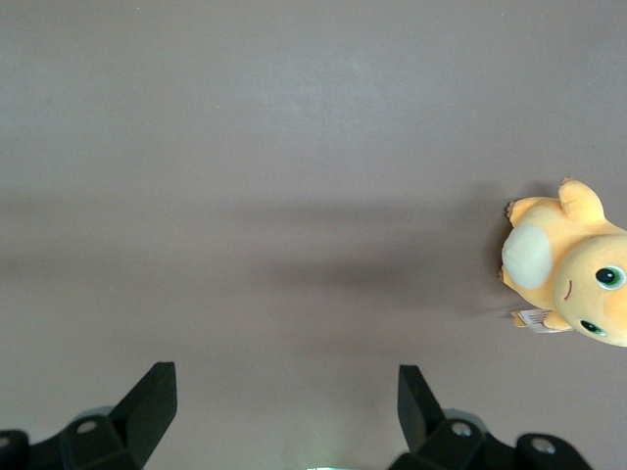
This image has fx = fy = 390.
Operator: Between point (289, 379) and point (158, 143), which is nearer the lens?
Robot: I'd say point (158, 143).
Operator: Between point (198, 296) and point (176, 79), which is nearer the lens?
Robot: I'd say point (176, 79).
Operator: I want to know how far point (246, 350) is from the camera.
Robot: Close to 0.63m.
